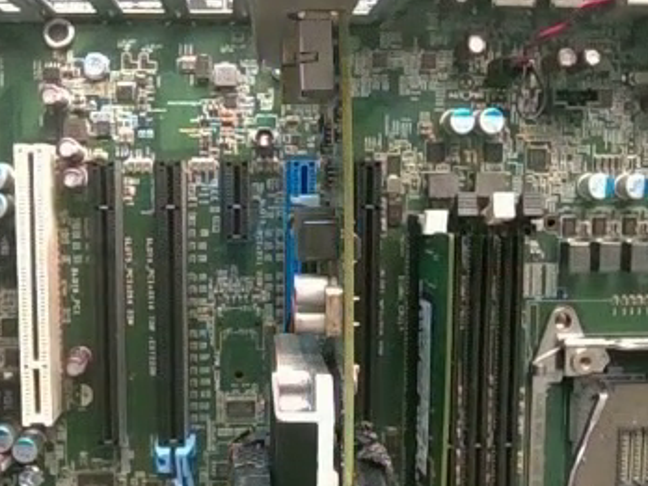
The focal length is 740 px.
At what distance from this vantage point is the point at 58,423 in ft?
0.759

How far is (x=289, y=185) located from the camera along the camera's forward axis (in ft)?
0.747

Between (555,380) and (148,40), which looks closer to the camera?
(148,40)

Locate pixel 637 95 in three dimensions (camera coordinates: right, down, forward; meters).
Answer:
(0.102, -0.048, 0.245)

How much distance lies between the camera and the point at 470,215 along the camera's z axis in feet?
0.731

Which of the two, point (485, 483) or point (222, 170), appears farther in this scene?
point (485, 483)

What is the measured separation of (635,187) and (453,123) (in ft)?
0.204

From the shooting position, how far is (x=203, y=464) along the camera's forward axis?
0.239 m

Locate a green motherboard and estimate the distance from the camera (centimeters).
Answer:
(216, 343), 23.6 centimeters

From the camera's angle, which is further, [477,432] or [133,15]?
[477,432]

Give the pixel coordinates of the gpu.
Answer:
[304,418]

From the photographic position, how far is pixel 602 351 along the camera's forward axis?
0.247 meters

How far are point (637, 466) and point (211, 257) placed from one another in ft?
0.527

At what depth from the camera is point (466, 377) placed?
0.244m

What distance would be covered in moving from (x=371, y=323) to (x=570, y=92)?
9.5 cm

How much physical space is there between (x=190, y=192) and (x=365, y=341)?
0.074 metres

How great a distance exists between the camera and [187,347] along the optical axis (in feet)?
0.765

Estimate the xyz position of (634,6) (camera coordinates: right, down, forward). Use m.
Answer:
(0.089, -0.068, 0.217)

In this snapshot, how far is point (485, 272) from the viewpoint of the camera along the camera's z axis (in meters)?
0.239
